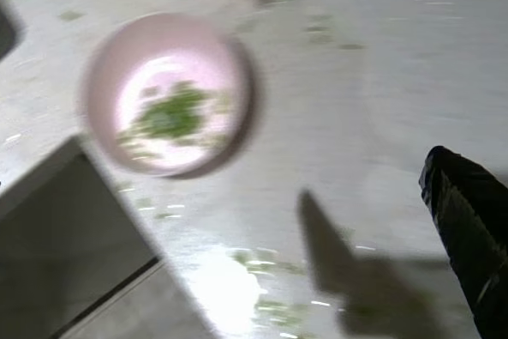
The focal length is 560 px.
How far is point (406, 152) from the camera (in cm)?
38.2
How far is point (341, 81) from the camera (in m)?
0.400
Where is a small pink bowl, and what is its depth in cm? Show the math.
Location: (168, 48)
Edge pixels: (107, 153), (224, 36)
Apparent size = √((224 − 107)² + (153 − 36)²) = 165 px
Actual size ≈ 12.7 cm
Distance from the camera = focal length × actual size ÷ apparent size = 560 × 12.7 ÷ 165 = 43.1 cm
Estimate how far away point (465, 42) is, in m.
0.379
